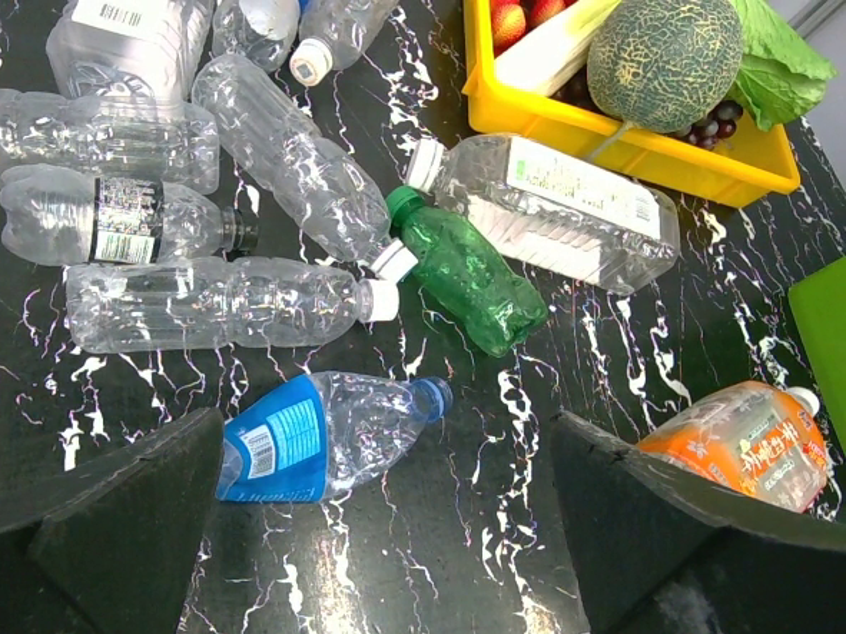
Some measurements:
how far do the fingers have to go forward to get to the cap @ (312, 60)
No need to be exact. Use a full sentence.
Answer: The cap @ (312, 60) lies ahead of the gripper tips, along the gripper axis, by 40 cm.
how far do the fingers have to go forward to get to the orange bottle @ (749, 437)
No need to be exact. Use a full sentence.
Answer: The orange bottle @ (749, 437) lies ahead of the gripper tips, along the gripper axis, by 13 cm.
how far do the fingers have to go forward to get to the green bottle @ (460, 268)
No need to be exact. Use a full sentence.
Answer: The green bottle @ (460, 268) lies ahead of the gripper tips, along the gripper axis, by 24 cm.
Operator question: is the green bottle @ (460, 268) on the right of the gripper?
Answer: yes
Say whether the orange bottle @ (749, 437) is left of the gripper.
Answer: no
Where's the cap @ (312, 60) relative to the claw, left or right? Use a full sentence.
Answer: Relative to my fingers, the cap @ (312, 60) is on my left.
